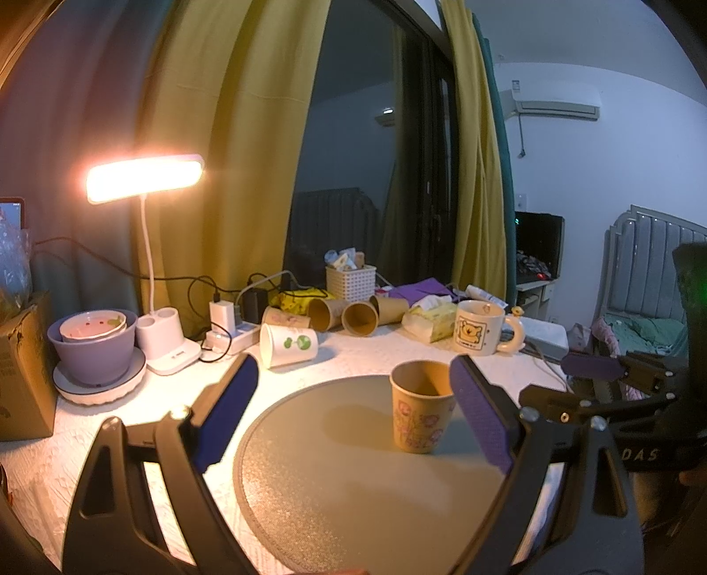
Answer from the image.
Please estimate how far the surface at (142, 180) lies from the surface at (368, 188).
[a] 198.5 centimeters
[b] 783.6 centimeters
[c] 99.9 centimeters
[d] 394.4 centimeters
c
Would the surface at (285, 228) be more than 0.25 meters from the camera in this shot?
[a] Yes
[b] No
a
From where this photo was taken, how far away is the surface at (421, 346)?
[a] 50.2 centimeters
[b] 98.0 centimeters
a
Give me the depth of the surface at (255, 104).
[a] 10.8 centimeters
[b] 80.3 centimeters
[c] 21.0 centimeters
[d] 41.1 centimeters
d
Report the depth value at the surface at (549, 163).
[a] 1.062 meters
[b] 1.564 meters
b
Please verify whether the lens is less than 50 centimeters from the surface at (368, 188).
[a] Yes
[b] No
b
